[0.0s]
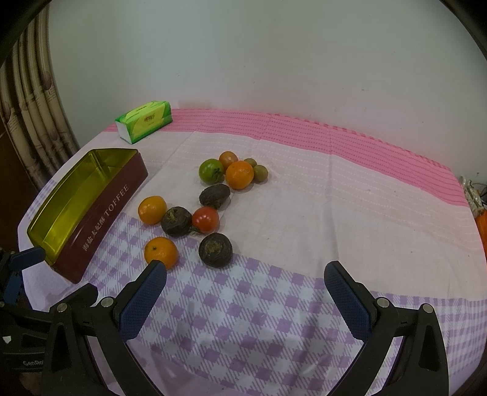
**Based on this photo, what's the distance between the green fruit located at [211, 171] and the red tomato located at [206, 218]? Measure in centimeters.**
Approx. 7.9 cm

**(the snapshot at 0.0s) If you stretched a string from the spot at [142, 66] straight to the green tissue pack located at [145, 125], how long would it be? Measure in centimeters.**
Approx. 27.0 cm

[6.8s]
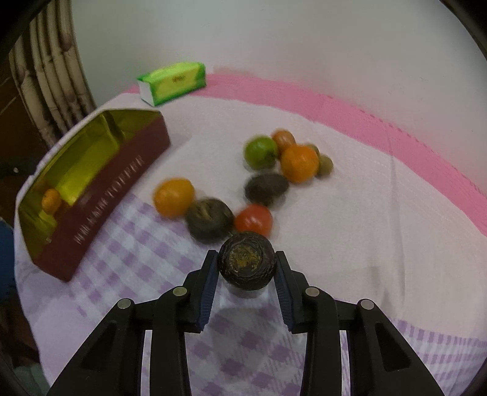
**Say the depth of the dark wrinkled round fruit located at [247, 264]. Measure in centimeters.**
Approx. 10.3 cm

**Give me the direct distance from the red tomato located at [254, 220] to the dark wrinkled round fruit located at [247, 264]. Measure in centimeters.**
Approx. 4.4 cm

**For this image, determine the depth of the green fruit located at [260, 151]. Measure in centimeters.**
Approx. 18.5 cm

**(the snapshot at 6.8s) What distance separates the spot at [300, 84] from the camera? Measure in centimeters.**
Approx. 36.2 cm

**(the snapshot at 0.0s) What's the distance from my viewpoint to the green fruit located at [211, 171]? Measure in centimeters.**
Approx. 25.8 cm

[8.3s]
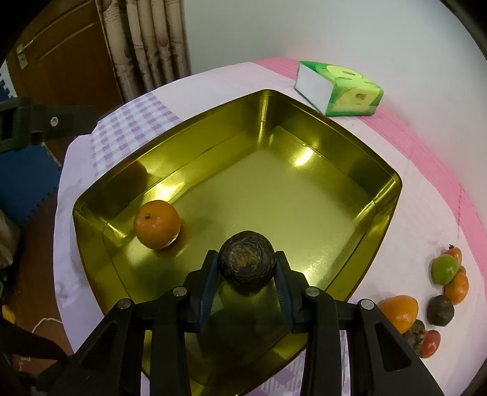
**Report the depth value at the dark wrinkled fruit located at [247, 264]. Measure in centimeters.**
Approx. 10.2 cm

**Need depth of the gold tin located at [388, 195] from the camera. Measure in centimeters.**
Approx. 14.0 cm

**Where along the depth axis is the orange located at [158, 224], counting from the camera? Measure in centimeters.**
Approx. 12.1 cm

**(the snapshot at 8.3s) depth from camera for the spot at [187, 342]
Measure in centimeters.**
Approx. 10.1 cm

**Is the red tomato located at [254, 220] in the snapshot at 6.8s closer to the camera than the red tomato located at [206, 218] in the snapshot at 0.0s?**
Yep

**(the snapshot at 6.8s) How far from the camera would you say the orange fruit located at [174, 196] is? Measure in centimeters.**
Approx. 15.1 cm

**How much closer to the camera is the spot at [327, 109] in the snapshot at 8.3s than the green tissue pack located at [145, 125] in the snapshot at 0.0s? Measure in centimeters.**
15.6 cm

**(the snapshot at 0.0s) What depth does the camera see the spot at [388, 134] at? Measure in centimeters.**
Approx. 36.8 cm

